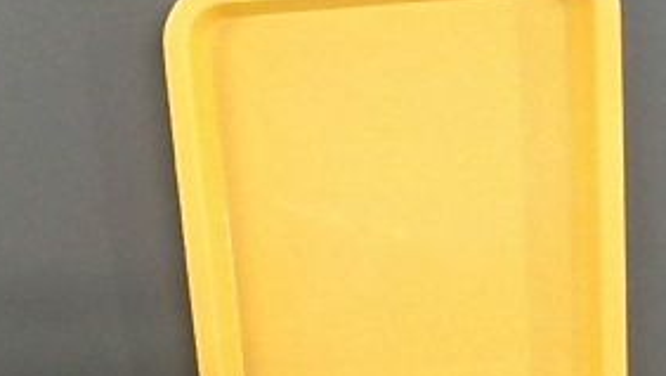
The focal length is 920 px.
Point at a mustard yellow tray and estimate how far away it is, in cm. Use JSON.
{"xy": [400, 223], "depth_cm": 57.9}
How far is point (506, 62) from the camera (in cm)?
55.9
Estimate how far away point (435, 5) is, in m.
0.553
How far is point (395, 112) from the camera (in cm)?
56.6
